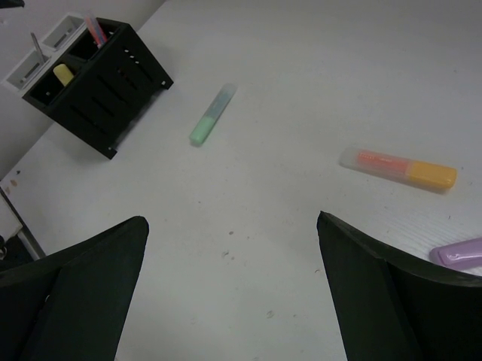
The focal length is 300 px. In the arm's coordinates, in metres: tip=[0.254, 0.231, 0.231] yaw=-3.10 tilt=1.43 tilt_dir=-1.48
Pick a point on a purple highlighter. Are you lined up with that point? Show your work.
Purple highlighter: at (459, 256)
Spot straight below the gripper: (306, 296)
Gap right in the picture: about 0.146 m
Gap up in the picture: about 0.020 m
Picture right, in the arm's axes = (cos(yaw), sin(yaw)) = (cos(-3.10), sin(-3.10)) = (-0.999, -0.042)
Picture up, in the arm's axes = (-sin(yaw), cos(yaw)) = (0.042, -0.999)
Move = gap right * picture right + gap up * picture up = 0.146 * (-0.999, -0.042) + 0.020 * (0.042, -0.999) = (-0.145, -0.026) m
Goal = tip + move = (0.254, 0.231) + (-0.145, -0.026) = (0.109, 0.205) m
Distance to move = sqrt((-0.145)^2 + (-0.026)^2) = 0.147 m
Lined up (within 0.02 m)? 0.147 >= 0.02, so no
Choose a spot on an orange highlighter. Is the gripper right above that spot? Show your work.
Orange highlighter: at (422, 173)
Spot straight below the gripper: (306, 296)
Gap right in the picture: about 0.141 m
Gap up in the picture: about 0.108 m
Picture right, in the arm's axes = (cos(yaw), sin(yaw)) = (cos(-3.10), sin(-3.10)) = (-0.999, -0.042)
Picture up, in the arm's axes = (-sin(yaw), cos(yaw)) = (0.042, -0.999)
Move = gap right * picture right + gap up * picture up = 0.141 * (-0.999, -0.042) + 0.108 * (0.042, -0.999) = (-0.136, -0.114) m
Goal = tip + move = (0.254, 0.231) + (-0.136, -0.114) = (0.118, 0.117) m
Distance to move = sqrt((-0.136)^2 + (-0.114)^2) = 0.177 m
Lined up (within 0.02 m)? 0.177 >= 0.02, so no
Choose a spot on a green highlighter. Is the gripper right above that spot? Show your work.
Green highlighter: at (212, 116)
Spot straight below the gripper: (306, 296)
Gap right in the picture: about -0.111 m
Gap up in the picture: about 0.274 m
Picture right, in the arm's axes = (cos(yaw), sin(yaw)) = (cos(-3.10), sin(-3.10)) = (-0.999, -0.042)
Picture up, in the arm's axes = (-sin(yaw), cos(yaw)) = (0.042, -0.999)
Move = gap right * picture right + gap up * picture up = -0.111 * (-0.999, -0.042) + 0.274 * (0.042, -0.999) = (0.122, -0.269) m
Goal = tip + move = (0.254, 0.231) + (0.122, -0.269) = (0.376, -0.038) m
Distance to move = sqrt(0.122^2 + (-0.269)^2) = 0.295 m
Lined up (within 0.02 m)? 0.295 >= 0.02, so no
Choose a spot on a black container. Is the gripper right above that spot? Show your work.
Black container: at (117, 78)
Spot straight below the gripper: (306, 296)
Gap right in the picture: about -0.244 m
Gap up in the picture: about 0.334 m
Picture right, in the arm's axes = (cos(yaw), sin(yaw)) = (cos(-3.10), sin(-3.10)) = (-0.999, -0.042)
Picture up, in the arm's axes = (-sin(yaw), cos(yaw)) = (0.042, -0.999)
Move = gap right * picture right + gap up * picture up = -0.244 * (-0.999, -0.042) + 0.334 * (0.042, -0.999) = (0.258, -0.323) m
Goal = tip + move = (0.254, 0.231) + (0.258, -0.323) = (0.512, -0.092) m
Distance to move = sqrt(0.258^2 + (-0.323)^2) = 0.413 m
Lined up (within 0.02 m)? 0.413 >= 0.02, so no
